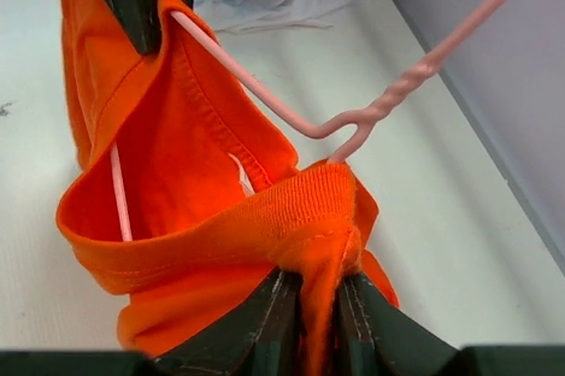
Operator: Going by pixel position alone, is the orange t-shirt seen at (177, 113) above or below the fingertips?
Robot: Above.
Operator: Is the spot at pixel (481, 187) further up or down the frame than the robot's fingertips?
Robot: Up.
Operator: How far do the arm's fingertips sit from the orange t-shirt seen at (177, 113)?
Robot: 0.124 meters.
